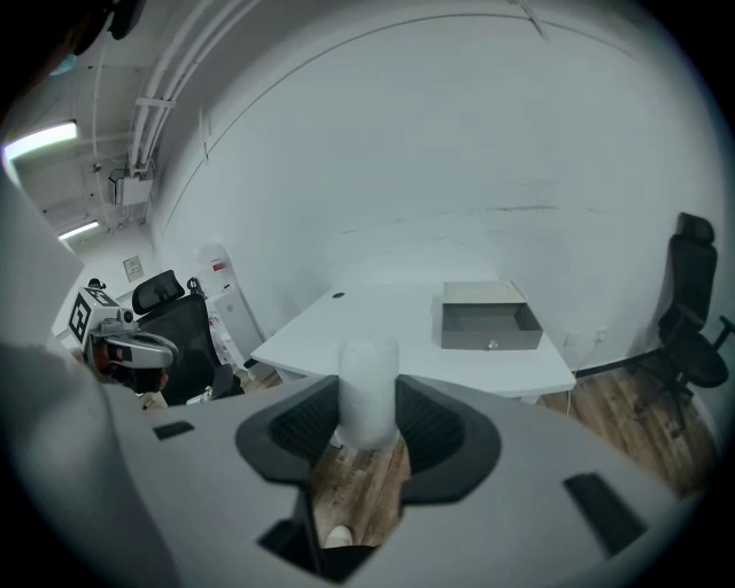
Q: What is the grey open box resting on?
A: On the white table
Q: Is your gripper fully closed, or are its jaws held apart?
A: My gripper's jaws are held apart, with a white object between them.
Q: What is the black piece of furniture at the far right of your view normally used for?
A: It is an office chair, normally used for sitting on.
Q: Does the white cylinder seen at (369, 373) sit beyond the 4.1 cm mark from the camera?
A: yes
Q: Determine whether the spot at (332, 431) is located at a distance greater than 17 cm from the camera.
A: no
